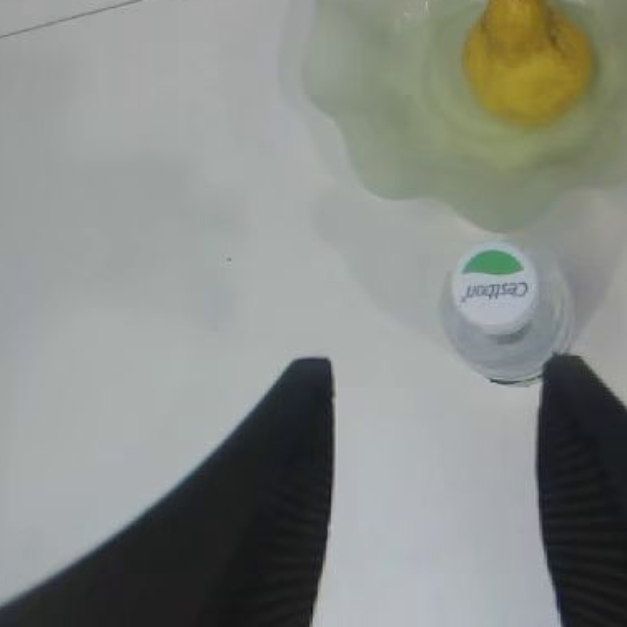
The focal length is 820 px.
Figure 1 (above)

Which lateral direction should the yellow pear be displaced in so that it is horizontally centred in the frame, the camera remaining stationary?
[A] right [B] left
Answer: B
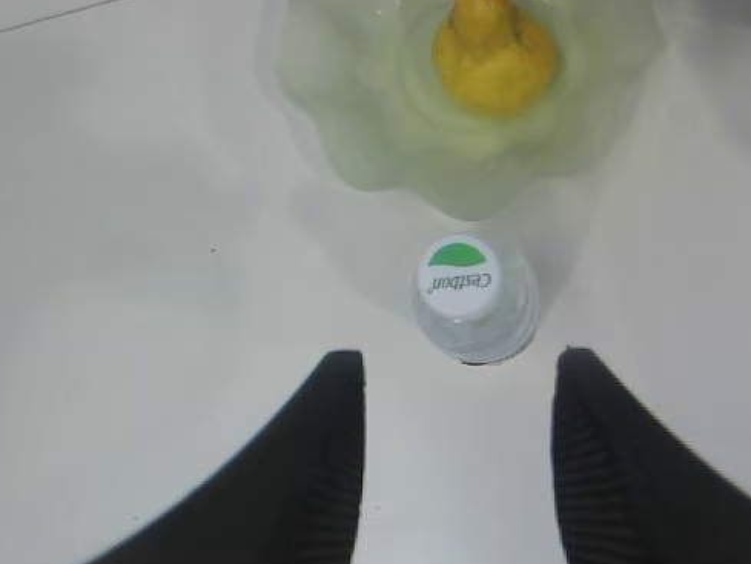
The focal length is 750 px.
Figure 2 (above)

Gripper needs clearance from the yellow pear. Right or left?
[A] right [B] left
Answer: B
